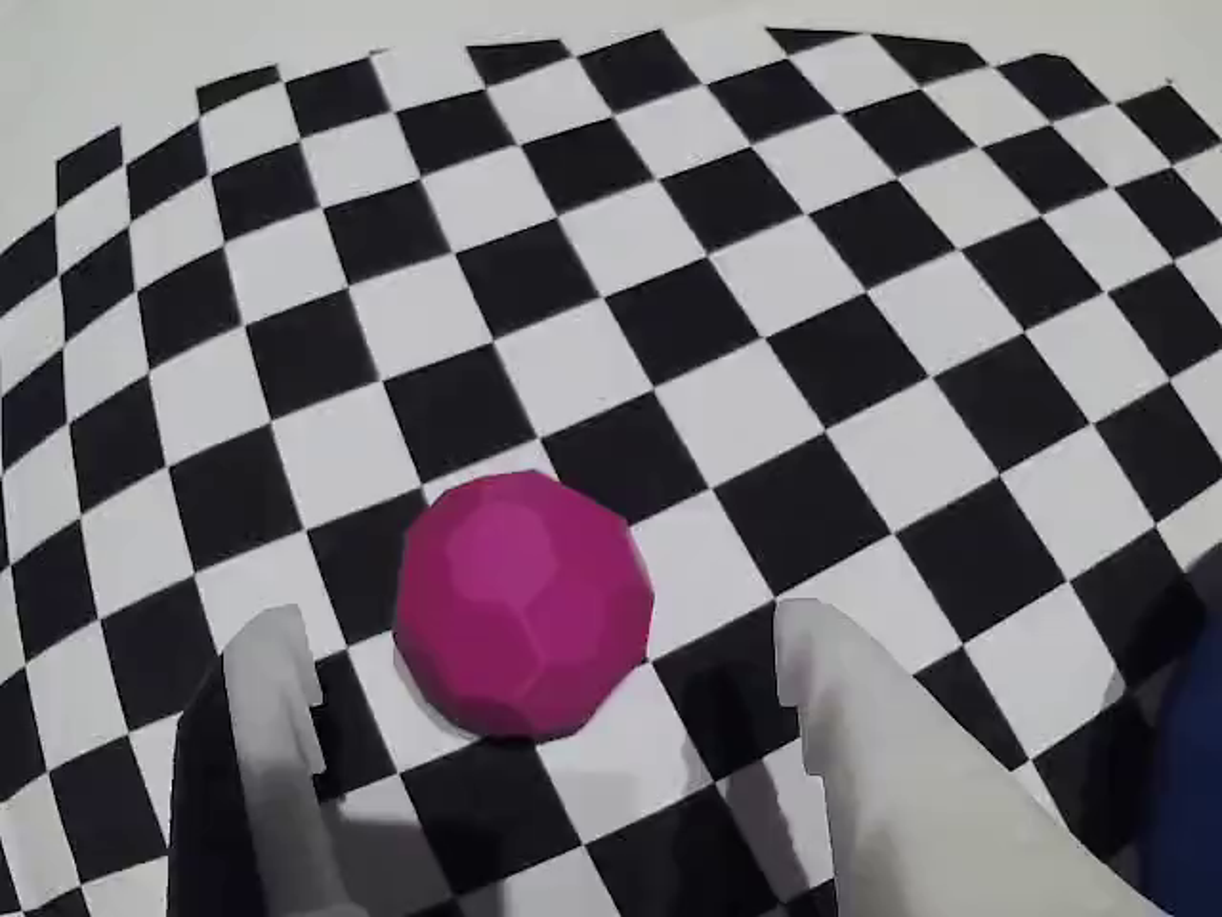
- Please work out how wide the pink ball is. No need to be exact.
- Roughly 3 cm
